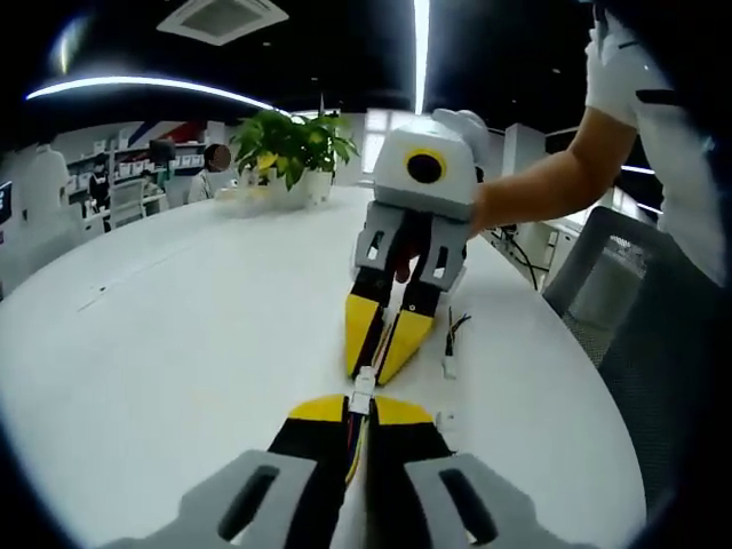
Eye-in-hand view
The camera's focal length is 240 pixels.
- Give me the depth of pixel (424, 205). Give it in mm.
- 173 mm.
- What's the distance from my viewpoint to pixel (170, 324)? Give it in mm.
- 164 mm.
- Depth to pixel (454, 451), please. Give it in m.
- 0.10 m.
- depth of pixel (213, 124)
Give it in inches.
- 172 in.
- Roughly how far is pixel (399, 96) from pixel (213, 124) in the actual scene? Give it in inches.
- 187 in.
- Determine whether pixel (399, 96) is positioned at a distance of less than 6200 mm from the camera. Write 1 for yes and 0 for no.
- 1
